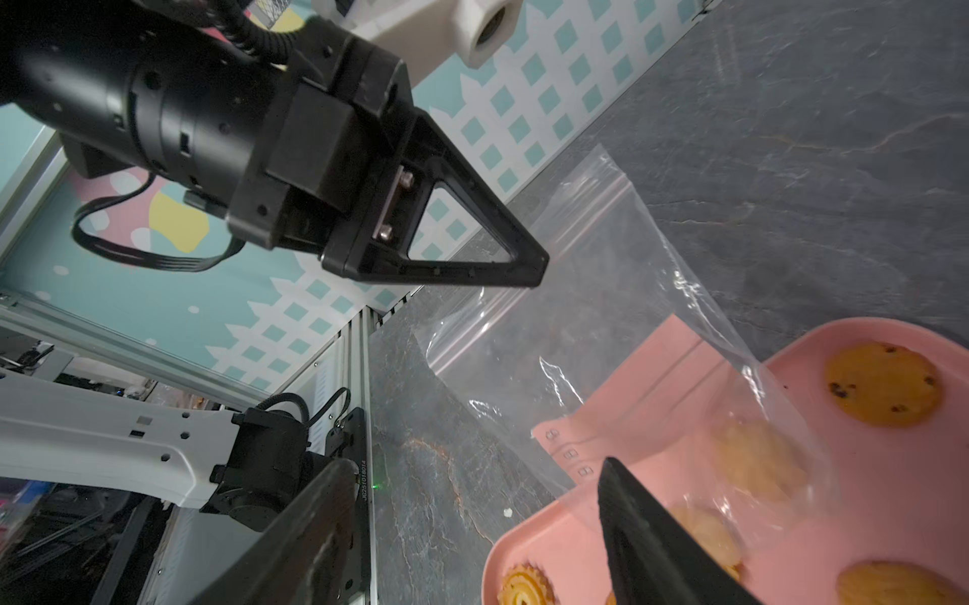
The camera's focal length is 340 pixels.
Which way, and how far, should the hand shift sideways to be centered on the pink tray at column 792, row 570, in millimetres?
right 157 mm
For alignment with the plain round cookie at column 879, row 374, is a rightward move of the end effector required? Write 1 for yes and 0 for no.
1
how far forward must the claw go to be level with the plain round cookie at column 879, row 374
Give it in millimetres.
approximately 83 mm
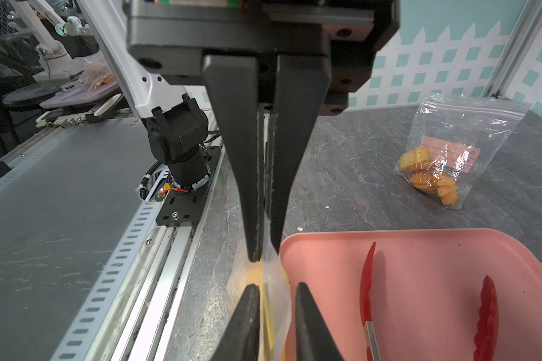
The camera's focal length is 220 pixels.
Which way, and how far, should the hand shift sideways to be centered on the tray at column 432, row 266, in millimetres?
right 190 mm
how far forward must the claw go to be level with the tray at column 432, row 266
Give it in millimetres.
approximately 140 mm
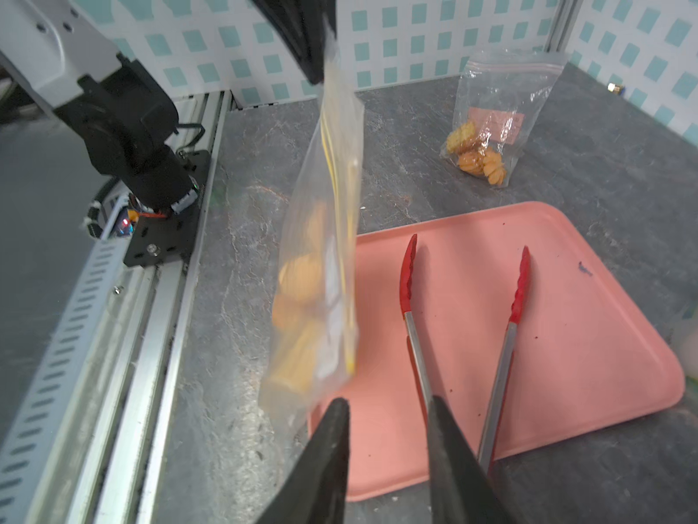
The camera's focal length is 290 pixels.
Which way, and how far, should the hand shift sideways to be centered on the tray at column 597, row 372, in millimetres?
right 176 mm
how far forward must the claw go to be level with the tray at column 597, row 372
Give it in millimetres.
approximately 121 mm
